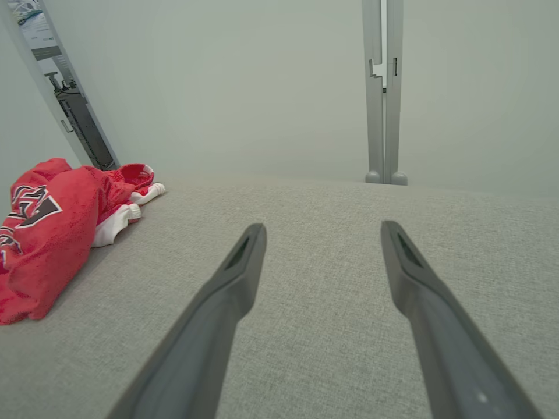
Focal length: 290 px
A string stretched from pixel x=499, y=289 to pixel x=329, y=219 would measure 178 mm.
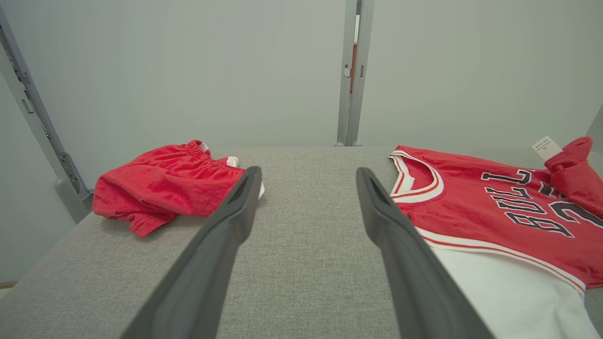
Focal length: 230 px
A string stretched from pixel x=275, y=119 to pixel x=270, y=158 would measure 361 mm.
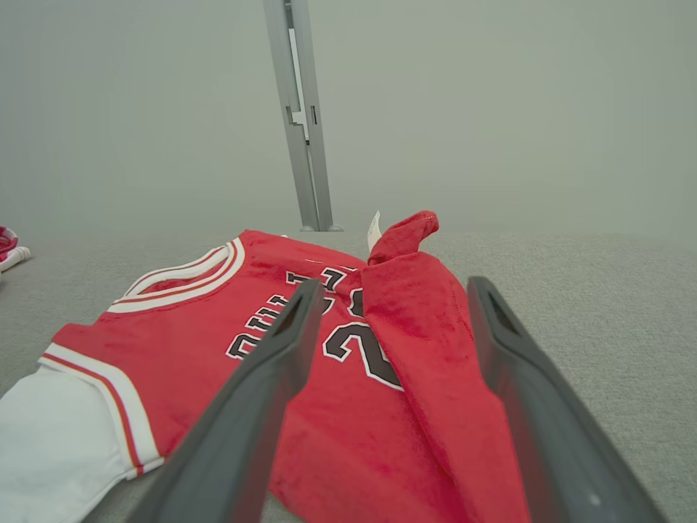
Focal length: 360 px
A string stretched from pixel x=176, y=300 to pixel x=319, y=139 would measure 508 mm.
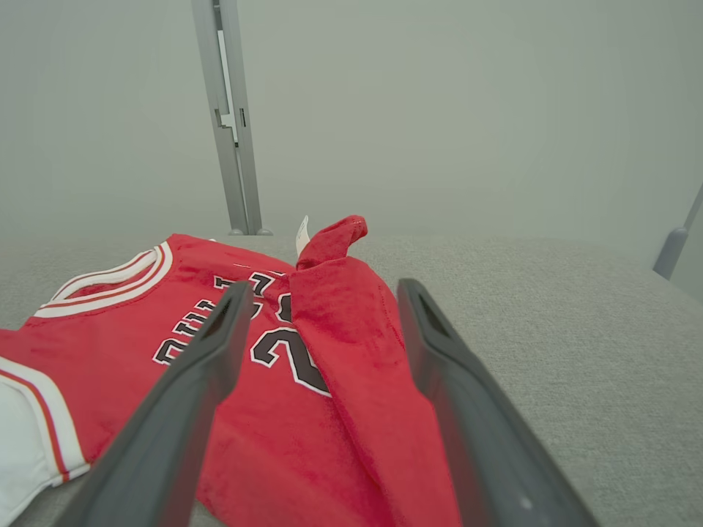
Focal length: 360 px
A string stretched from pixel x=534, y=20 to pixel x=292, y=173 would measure 514 mm.
